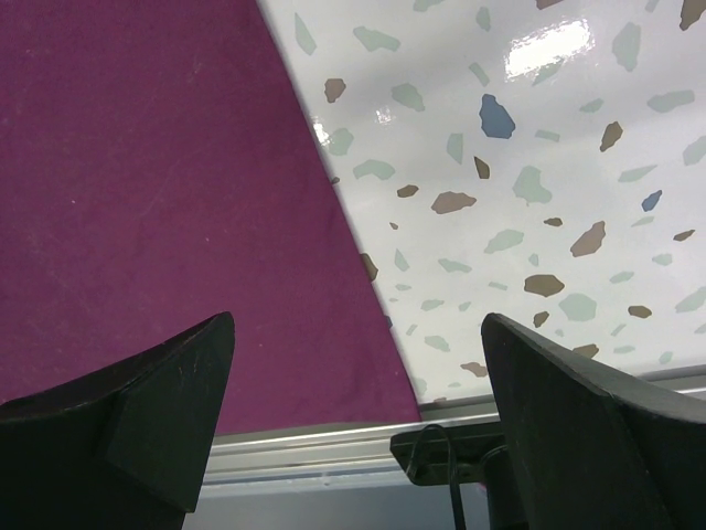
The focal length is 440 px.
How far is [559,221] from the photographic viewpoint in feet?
0.701

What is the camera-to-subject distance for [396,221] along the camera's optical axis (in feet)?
0.739

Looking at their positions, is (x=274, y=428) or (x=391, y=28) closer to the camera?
(x=391, y=28)

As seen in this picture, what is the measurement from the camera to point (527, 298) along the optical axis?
24.7 centimetres

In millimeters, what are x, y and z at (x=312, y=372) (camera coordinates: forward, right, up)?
(310, -35, -72)

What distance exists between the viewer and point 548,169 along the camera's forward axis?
0.198 meters

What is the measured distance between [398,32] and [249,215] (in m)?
0.116

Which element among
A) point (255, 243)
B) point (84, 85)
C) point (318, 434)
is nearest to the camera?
point (84, 85)

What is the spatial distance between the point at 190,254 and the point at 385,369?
0.147 m

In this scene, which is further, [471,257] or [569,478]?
[471,257]

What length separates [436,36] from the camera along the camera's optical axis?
16.9 centimetres

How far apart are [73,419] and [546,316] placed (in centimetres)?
24.2

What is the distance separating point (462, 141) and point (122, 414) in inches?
6.63

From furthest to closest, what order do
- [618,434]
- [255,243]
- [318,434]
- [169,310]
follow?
[318,434], [169,310], [255,243], [618,434]

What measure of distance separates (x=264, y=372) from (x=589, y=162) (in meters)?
0.246

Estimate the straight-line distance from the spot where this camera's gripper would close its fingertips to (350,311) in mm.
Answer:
119

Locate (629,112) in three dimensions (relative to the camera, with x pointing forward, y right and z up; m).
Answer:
(0.177, 0.111, 0.066)

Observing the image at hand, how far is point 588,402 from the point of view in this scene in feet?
0.266

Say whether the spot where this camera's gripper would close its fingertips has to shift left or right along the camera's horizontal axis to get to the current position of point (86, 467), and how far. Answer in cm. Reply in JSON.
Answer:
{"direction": "left", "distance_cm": 4.3}

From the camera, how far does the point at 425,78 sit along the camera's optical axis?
179 millimetres

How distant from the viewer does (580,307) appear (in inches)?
9.70

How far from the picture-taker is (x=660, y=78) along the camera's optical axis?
0.168 m

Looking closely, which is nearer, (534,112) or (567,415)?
(567,415)

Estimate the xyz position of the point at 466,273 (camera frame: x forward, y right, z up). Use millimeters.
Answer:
(241, 58, -1)

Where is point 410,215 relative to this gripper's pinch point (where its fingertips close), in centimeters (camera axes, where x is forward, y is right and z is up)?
(7.3, 2.6, 4.7)

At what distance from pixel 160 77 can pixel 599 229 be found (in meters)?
0.217

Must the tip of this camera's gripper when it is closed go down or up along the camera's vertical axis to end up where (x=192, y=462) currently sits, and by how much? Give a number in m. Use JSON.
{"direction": "down", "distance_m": 0.032}
